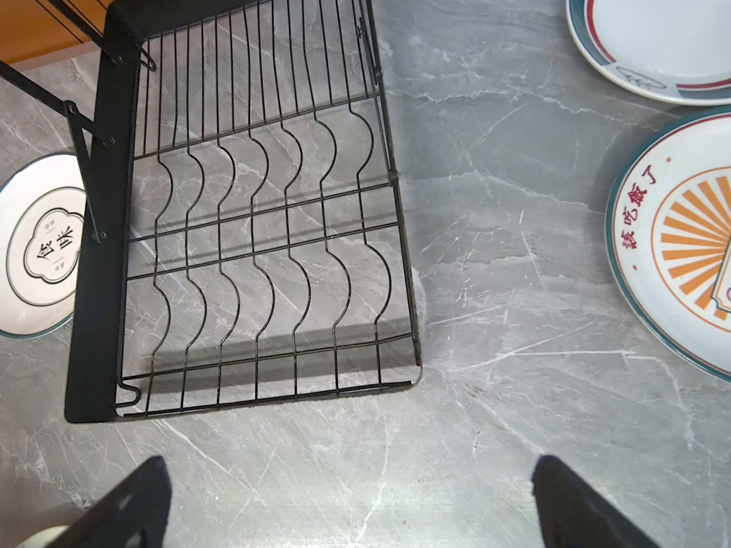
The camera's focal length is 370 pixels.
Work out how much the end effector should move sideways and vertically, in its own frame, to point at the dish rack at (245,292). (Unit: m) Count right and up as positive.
[-0.109, -0.095]
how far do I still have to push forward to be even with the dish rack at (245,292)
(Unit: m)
0.252
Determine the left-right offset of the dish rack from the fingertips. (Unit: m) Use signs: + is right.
-0.109
